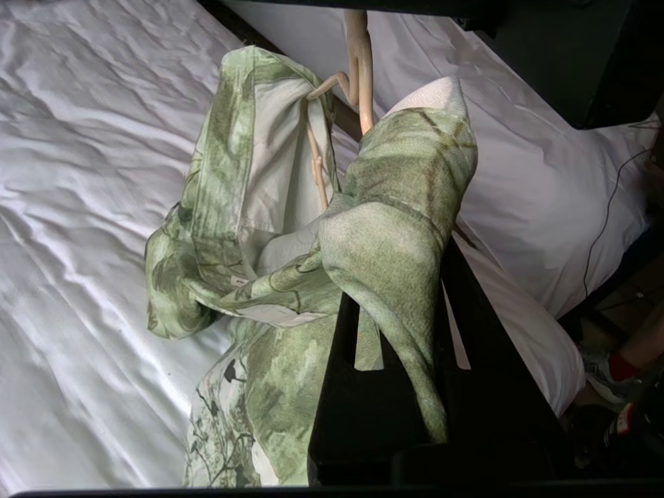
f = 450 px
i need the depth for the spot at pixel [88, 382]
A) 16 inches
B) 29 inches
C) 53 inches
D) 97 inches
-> A
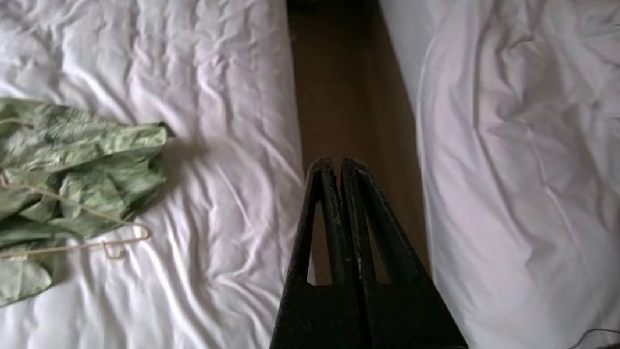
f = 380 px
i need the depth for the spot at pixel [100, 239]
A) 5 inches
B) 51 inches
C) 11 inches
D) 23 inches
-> D
